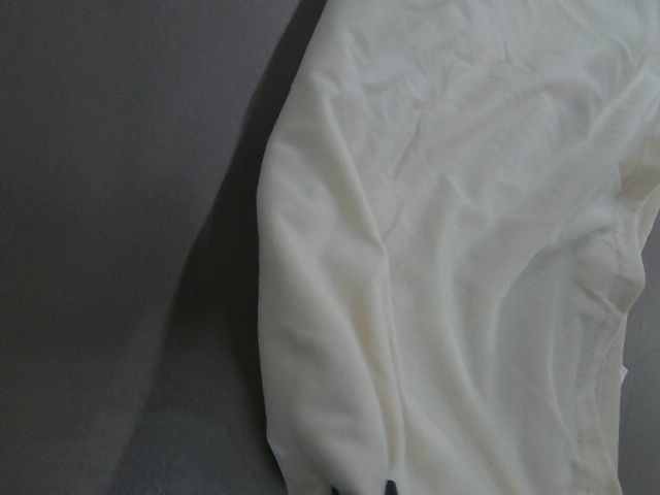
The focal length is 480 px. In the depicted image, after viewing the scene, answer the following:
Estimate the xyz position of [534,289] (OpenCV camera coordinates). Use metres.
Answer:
(0.120, 0.023, 0.282)

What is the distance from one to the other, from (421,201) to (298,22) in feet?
0.320

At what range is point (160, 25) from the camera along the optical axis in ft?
0.507

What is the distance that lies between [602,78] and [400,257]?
0.219 metres

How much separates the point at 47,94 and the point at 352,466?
0.140 meters

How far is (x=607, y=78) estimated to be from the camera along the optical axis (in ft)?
1.073

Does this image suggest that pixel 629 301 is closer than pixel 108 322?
No

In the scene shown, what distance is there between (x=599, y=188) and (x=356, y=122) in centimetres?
20.4

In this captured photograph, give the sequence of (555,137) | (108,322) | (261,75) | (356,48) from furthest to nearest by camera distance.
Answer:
(555,137)
(356,48)
(261,75)
(108,322)

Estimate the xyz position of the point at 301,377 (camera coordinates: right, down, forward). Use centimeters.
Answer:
(-0.9, 3.9, 14.7)

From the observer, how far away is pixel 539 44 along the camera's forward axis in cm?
28.4

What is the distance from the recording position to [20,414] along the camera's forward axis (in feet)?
0.456

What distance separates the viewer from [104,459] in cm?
15.3

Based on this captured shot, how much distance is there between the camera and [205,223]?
16.7cm

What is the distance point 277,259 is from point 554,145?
0.214 m

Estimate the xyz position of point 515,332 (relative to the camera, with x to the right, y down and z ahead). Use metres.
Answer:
(0.103, 0.046, 0.269)

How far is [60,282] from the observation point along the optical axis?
0.469 feet

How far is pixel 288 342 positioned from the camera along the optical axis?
0.152 m

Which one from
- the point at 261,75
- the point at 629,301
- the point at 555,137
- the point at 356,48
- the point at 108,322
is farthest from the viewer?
the point at 629,301

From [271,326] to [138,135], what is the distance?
0.075 m

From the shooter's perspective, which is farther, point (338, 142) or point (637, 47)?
point (637, 47)

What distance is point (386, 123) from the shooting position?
0.713 ft

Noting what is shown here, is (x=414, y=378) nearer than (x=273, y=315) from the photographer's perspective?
No
